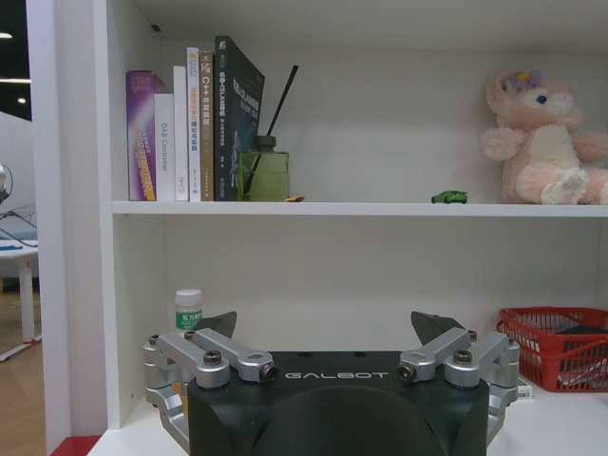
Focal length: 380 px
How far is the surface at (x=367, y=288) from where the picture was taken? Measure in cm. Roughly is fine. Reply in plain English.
The distance from the camera to the surface at (x=367, y=288) is 81 cm.
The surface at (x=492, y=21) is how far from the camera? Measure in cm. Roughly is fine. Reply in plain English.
In this image, the depth of the surface at (x=492, y=21) is roughly 65 cm.
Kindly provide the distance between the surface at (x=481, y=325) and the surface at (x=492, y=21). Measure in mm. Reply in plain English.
Measured in 3D, the distance from the surface at (x=481, y=325) to the surface at (x=492, y=21) is 576 mm.
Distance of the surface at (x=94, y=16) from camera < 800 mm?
yes
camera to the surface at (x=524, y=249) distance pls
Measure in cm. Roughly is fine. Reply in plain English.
The surface at (x=524, y=249) has a depth from the camera of 83 cm.
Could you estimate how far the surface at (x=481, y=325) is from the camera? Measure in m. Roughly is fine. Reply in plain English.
Looking through the camera, the surface at (x=481, y=325) is about 0.77 m away.
